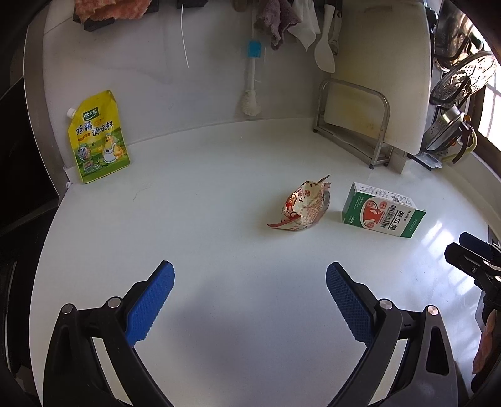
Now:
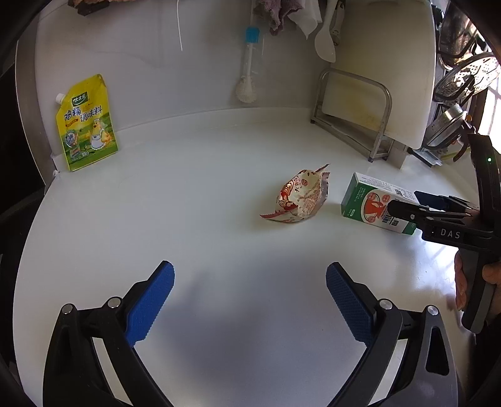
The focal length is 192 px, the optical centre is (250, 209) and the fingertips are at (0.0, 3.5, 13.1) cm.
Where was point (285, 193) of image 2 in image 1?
[290, 203]
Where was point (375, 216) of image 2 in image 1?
[374, 221]
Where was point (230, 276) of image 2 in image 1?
[237, 280]
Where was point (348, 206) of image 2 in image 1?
[348, 214]
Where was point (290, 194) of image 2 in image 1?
[294, 205]
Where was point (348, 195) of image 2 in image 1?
[348, 203]
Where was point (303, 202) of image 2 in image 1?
[307, 211]
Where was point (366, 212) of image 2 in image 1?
[365, 219]
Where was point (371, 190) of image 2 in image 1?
[368, 198]
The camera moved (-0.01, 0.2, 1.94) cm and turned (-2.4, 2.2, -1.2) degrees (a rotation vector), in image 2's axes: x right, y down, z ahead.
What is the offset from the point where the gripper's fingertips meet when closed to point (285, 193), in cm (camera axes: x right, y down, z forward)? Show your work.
Match in image 1: (290, 203)
Lens distortion: small
Without the rotation = (290, 203) rotated by (2.4, -2.2, 1.2) degrees = (283, 196)
Shift in y = 196 − 193 = 3 px, too small to triangulate
Depth ≈ 20.5 cm
Right of the camera = (x − centre x) × depth / focal length = (285 − 250) × 20.5 / 192 = 3.7 cm
Down from the camera = (y − centre y) × depth / focal length = (193 − 209) × 20.5 / 192 = -1.7 cm
From the fingertips = (right, down, depth) − fingertips = (3.7, -1.7, 20.5) − (0.0, 3.5, 13.1) = (3.7, -5.2, 7.4) cm
Is that point where the fingertips would close? no
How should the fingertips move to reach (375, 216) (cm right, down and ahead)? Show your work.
Match in image 1: (374, 221)
Lens distortion: too large to triangulate
Depth ≈ 20.3 cm
Right of the camera ≈ 15.6 cm
Down from the camera ≈ 0.8 cm
From the fingertips = (right, down, depth) − fingertips = (15.6, 0.8, 20.3) − (0.0, 3.5, 13.1) = (15.6, -2.7, 7.2) cm
Is that point where the fingertips would close? no
